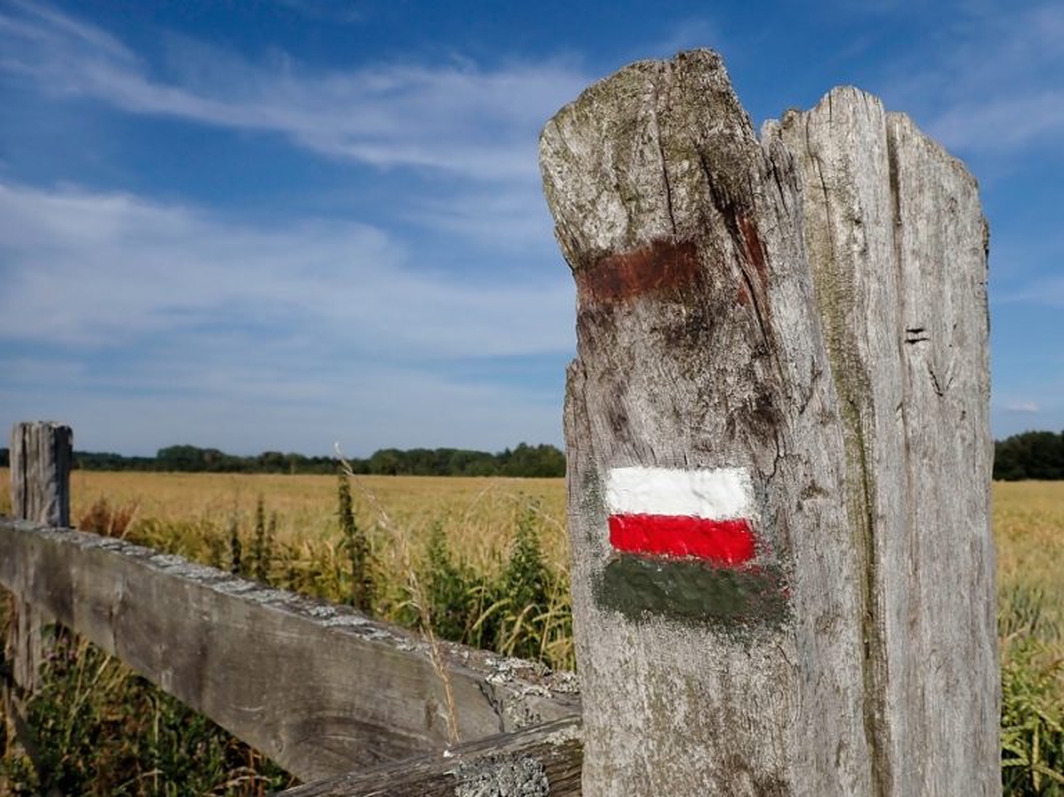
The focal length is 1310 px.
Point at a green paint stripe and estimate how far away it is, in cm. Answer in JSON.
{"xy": [692, 591], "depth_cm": 78.7}
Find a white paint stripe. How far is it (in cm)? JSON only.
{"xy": [680, 492], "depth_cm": 78.5}
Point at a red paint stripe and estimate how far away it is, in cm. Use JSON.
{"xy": [683, 537], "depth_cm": 79.3}
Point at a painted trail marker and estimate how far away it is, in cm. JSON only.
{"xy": [687, 548], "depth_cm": 79.2}
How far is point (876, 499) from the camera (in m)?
0.817
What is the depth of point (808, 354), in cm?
76.0
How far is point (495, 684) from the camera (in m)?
1.072
